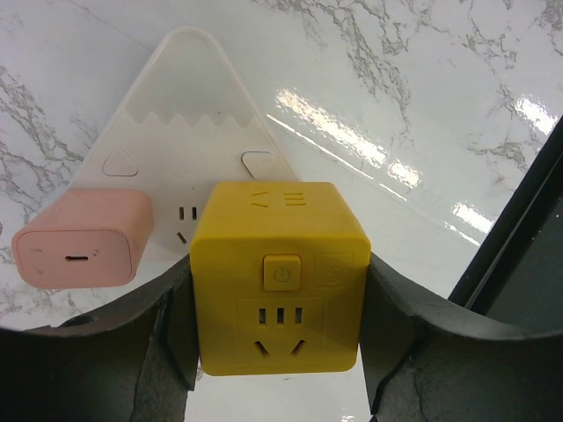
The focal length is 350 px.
Which is more close to camera, the spot at (62,96) or the spot at (75,216)?
spot at (75,216)
Which is more close to camera, the spot at (265,95) or the spot at (493,305)?
spot at (265,95)
Which is more close to camera, the spot at (350,337) or the spot at (508,204)?
spot at (350,337)
Estimate depth: the spot at (69,185). In millimetres, please. No need to be exact. Digits only.
162
How far do you reckon the spot at (508,204) is from the spot at (62,96)? In millimetres, please. No need to be exact. Digits only.
301
What is the direct line distance between the spot at (493,305) and the spot at (350,337)? In millimetres, please. No need to be exact. Digits only.
200
